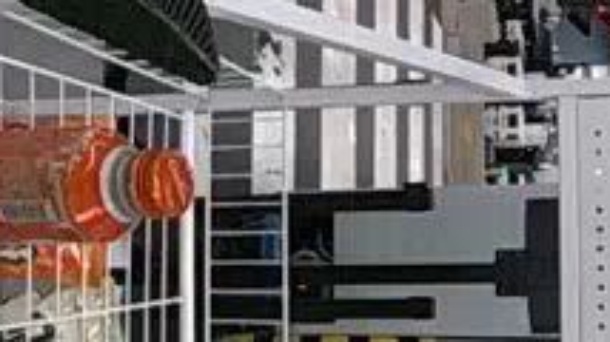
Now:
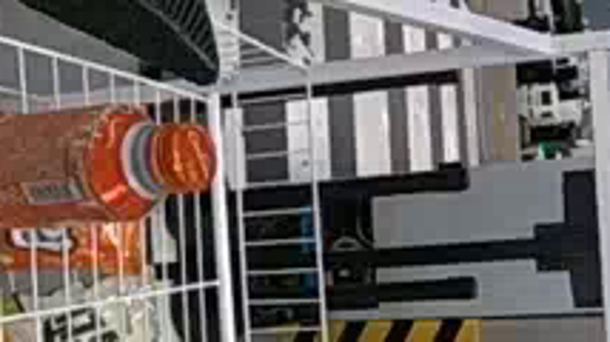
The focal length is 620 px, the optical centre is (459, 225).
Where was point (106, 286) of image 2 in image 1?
[65, 298]
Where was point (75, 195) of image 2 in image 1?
[50, 216]
